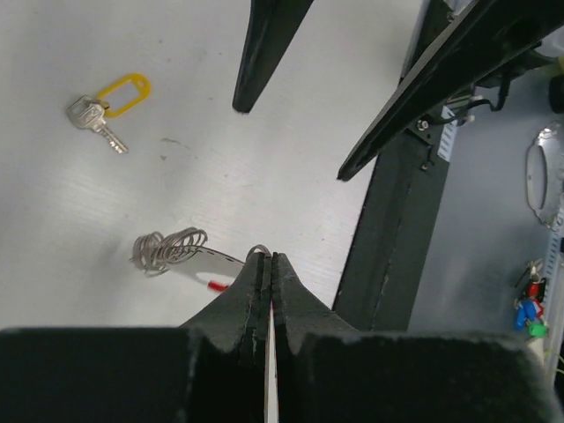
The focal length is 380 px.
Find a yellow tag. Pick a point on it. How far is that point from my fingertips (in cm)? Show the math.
Where the fingertips would meet: pixel (271, 262), depth ≈ 14.9 cm
Yellow tag: pixel (137, 79), depth ≈ 32.1 cm
Forward = object depth − fingertip depth = 32.1 − 14.9 = 17.2 cm
Right of the fingertips ≈ -11.5 cm
Down from the fingertips ≈ -13.2 cm
Total distance = √(forward² + right² + down²) = √(17.2² + (-11.5)² + (-13.2)²) = 24.5 cm
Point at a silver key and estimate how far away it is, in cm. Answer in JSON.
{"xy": [85, 112], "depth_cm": 29.9}
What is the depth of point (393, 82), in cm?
48.1
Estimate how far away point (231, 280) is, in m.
0.369
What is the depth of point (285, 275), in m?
0.115
